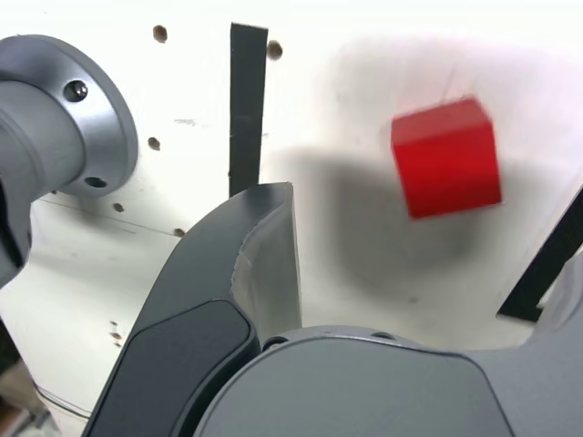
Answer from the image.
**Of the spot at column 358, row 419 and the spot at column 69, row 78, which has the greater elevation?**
spot at column 358, row 419

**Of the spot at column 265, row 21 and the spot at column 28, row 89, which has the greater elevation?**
spot at column 28, row 89

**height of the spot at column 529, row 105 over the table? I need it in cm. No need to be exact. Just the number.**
0

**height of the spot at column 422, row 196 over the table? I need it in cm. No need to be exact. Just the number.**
4

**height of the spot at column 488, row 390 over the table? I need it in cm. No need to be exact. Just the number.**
16

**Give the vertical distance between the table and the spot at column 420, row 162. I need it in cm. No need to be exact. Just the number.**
4

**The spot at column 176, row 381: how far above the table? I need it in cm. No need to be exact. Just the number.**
16

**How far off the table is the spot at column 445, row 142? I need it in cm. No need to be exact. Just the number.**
4

